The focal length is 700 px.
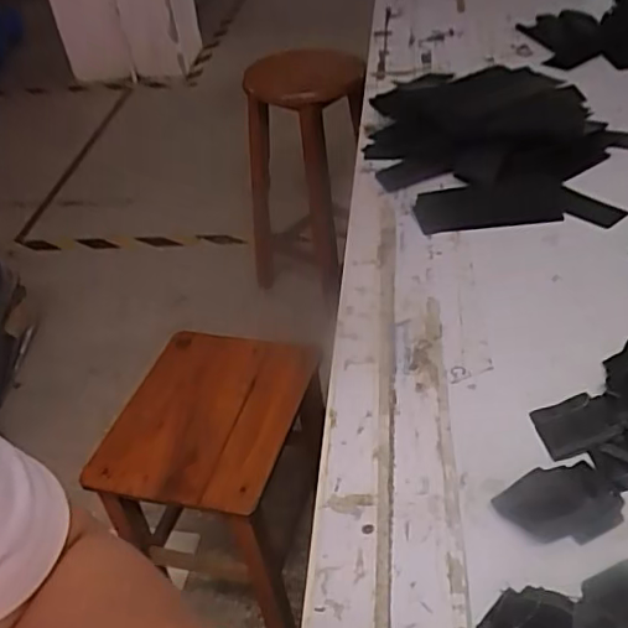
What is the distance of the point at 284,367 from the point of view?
40.75 inches

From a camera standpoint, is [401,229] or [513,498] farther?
[401,229]

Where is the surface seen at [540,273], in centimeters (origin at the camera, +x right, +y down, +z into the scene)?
(21.9, -4.0, 66.1)

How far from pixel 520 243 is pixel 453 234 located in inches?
2.79

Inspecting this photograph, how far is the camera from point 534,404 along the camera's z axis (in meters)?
0.522

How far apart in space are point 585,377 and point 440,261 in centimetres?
21.7

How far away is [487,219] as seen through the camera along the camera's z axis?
0.757m

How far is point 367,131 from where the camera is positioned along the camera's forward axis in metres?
1.004

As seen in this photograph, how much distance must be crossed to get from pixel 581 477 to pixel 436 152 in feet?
1.643

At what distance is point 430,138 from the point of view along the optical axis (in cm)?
89.5

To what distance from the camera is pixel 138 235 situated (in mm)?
2600

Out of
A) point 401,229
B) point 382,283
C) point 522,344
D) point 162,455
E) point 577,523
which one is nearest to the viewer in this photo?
point 577,523

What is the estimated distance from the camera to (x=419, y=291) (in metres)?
0.667

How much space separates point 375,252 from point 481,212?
0.429 ft

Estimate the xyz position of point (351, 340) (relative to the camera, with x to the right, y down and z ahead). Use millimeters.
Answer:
(34, 23, 624)

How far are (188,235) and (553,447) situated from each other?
7.175 feet

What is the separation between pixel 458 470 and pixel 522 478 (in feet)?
0.150

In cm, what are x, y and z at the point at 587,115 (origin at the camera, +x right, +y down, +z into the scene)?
(33.6, -24.3, 84.6)

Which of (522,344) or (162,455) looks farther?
(162,455)

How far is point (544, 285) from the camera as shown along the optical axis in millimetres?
644

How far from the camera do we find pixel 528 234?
72.9 cm

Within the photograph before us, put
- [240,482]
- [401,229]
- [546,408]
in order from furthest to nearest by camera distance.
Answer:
[240,482] > [401,229] > [546,408]
